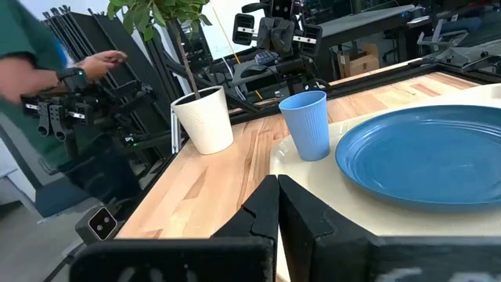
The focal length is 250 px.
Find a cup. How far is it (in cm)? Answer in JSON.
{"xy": [303, 108], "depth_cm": 40.4}
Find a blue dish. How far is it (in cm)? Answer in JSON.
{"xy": [419, 155], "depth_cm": 37.6}
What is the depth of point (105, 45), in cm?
275.3
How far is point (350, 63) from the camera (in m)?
3.105
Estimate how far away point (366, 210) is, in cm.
31.5
